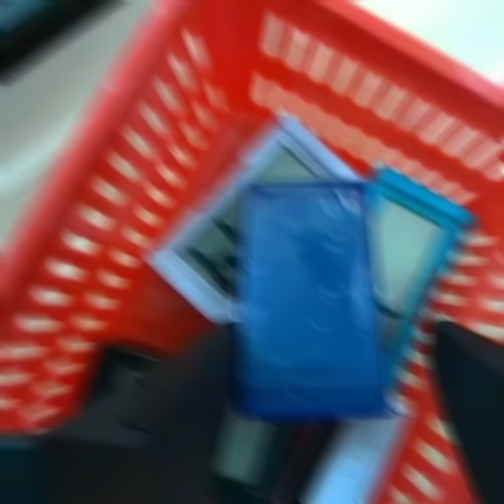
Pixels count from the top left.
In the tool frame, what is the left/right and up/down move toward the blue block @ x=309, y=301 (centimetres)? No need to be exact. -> 1 centimeter to the left; 1 centimeter up
